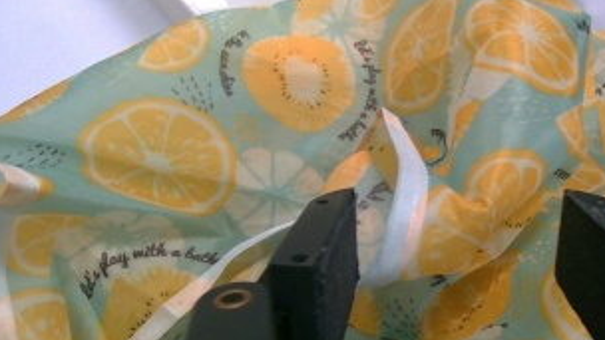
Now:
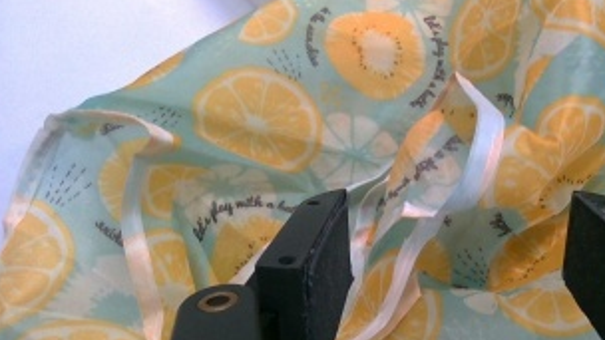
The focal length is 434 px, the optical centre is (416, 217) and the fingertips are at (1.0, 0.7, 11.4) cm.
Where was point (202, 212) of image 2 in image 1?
[90, 265]
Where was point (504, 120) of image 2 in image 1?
[428, 180]
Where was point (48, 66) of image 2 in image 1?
out of view
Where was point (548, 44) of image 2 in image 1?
[478, 87]
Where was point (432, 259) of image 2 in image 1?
[360, 310]
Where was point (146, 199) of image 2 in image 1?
[13, 254]
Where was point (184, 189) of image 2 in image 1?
[67, 239]
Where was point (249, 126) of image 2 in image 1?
[149, 165]
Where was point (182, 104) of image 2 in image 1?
[64, 141]
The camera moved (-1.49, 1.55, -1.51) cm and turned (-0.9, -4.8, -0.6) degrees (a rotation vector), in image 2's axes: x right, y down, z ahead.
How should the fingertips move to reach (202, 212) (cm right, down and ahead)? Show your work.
Match in image 1: (90, 265)
Lens distortion: small
Corrected for the turn = (90, 265) rotated by (0.9, 4.8, 0.6) degrees = (144, 253)
Disparity in x = 144 - 202 = -58 px
Pixels from centre = 144 - 416 = -272 px
Depth = (focal length * move right - pixels from centre * move ahead) / disparity = (434 * (-1.49) - (-272) * (-1.51)) / (-58) = (-646.66 - 410.72) / (-58) = -1057.38 / (-58) = 18.2 cm
Right of the camera = (x - centre x) * depth / focal length = (202 - 416) * 18.2 / 434 = -9.0 cm
Down from the camera = (y - centre y) * depth / focal length = (212 - 217) * 18.2 / 434 = -0.2 cm
From the fingertips = (right, down, depth) - fingertips = (-9.0, -0.2, 18.2) - (1.0, 0.7, 11.4) = (-10.0, -0.9, 6.8) cm
If I closed now, would that point be between the fingertips? no
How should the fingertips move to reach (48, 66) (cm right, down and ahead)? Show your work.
Match in image 1: out of view, so can't triangulate
Depth: about 21.3 cm
Right of the camera: about -18.3 cm
Down from the camera: about -7.5 cm
From the fingertips = (right, down, depth) - fingertips = (-18.3, -7.5, 21.3) - (1.0, 0.7, 11.4) = (-19.3, -8.2, 9.9) cm
If I closed now, would that point be between the fingertips? no
